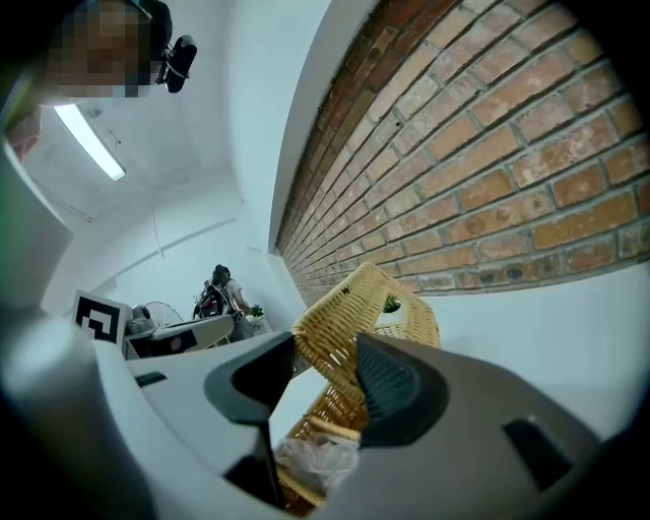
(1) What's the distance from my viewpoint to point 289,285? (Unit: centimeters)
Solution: 197
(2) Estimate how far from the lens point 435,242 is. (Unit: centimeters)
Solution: 32
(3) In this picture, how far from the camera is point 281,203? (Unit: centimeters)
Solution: 91
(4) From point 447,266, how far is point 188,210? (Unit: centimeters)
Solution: 276
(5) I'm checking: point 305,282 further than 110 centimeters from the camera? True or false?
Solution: True.
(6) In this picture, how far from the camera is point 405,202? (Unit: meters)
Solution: 0.35
